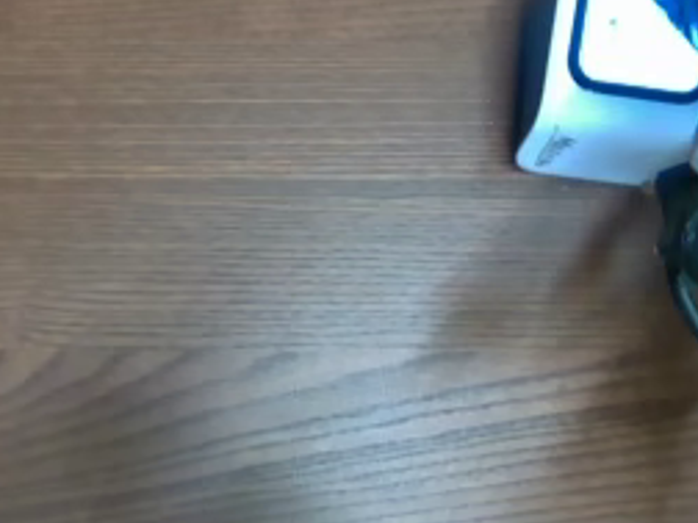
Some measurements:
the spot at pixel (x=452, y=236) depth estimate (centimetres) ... 48.3
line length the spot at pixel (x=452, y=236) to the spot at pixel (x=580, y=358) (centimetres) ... 9.2
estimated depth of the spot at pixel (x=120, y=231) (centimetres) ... 46.3
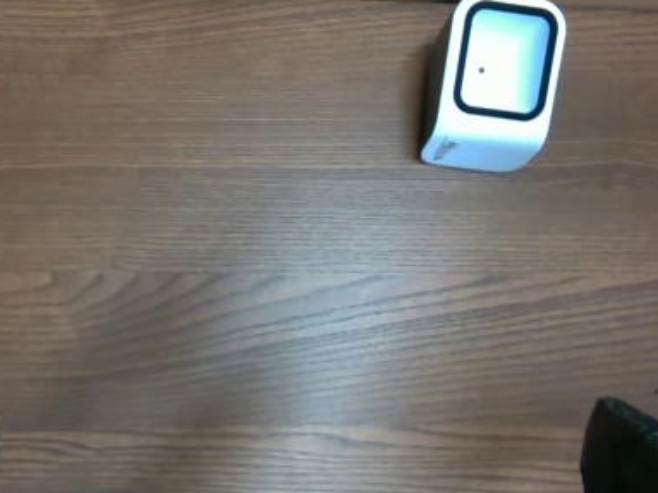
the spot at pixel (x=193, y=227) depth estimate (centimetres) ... 45.7
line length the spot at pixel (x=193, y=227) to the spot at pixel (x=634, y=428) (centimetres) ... 40.9
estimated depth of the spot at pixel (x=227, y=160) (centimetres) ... 47.0
